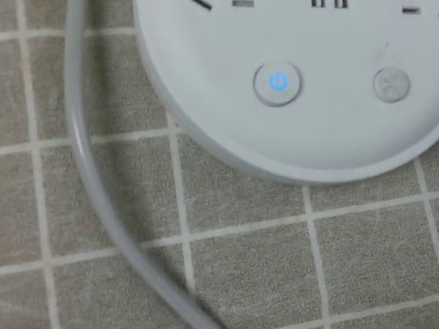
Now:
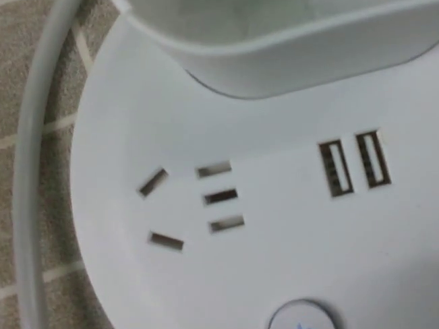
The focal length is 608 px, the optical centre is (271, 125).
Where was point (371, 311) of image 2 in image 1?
[321, 78]
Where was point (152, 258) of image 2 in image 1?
[190, 11]
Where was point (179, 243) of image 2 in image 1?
[209, 7]
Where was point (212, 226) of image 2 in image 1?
[233, 2]
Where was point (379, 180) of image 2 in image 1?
[340, 5]
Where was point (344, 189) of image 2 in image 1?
[318, 5]
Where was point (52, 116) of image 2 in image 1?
out of view
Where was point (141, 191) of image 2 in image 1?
out of view
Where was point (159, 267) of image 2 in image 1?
[192, 18]
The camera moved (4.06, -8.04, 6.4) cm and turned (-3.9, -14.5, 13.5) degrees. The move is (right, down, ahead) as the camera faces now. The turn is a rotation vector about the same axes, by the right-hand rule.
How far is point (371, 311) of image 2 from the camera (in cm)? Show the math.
In image 1: (321, 78)
Lens distortion: small
Corrected for the turn = (321, 78) rotated by (3.9, 14.5, -13.5) degrees = (464, 3)
Disparity in y = 3 - 311 = -308 px
Pixels from centre = 3 - 125 = -122 px
Depth = (focal length * move down - pixels from centre * move ahead) / disparity = (608 * (-8.04) - (-122) * 6.4) / (-308) = (-4888.32 - (-780.8)) / (-308) = -4107.52 / (-308) = 13.3 cm
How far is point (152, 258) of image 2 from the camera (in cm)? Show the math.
In image 1: (190, 11)
Lens distortion: small
Corrected for the turn = (190, 11) rotated by (3.9, 14.5, -13.5) degrees = (314, -27)
Disparity in y = -27 - 258 = -285 px
Pixels from centre = -27 - 125 = -152 px
Depth = (focal length * move down - pixels from centre * move ahead) / disparity = (608 * (-8.04) - (-152) * 6.4) / (-285) = (-4888.32 - (-972.8)) / (-285) = -3915.52 / (-285) = 13.7 cm
